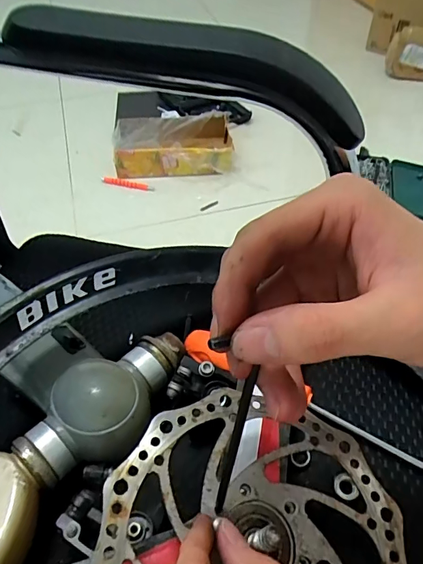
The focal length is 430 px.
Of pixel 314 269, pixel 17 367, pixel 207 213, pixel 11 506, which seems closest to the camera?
pixel 314 269

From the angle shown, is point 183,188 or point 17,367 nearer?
point 17,367

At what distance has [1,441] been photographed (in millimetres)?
328

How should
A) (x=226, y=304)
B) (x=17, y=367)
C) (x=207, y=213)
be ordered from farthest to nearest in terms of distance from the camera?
(x=207, y=213)
(x=17, y=367)
(x=226, y=304)

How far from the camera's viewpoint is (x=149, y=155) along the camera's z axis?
1.205 metres

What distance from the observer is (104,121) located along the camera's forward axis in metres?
1.294

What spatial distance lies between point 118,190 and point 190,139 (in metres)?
0.277

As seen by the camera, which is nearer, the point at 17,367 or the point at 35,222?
the point at 17,367

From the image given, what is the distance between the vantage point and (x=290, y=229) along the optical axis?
0.162 meters

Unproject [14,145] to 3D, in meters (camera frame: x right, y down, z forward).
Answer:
(-0.637, -0.440, 1.379)

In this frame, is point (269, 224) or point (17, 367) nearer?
point (269, 224)

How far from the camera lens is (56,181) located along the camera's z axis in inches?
51.96

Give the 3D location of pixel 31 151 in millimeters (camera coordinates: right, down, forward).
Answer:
(-583, -420, 1376)

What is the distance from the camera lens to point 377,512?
0.734ft

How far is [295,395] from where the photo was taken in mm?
161

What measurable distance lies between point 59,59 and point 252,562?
347 millimetres

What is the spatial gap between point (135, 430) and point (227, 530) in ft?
0.360

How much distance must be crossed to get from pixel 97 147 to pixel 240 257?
1250 millimetres

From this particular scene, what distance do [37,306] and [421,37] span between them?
5.770 ft

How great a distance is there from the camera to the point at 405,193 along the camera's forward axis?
121.6cm

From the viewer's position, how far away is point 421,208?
1.184 meters

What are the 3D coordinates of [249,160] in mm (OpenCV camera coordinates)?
(111, -358, 1254)

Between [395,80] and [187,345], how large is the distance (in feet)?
5.682
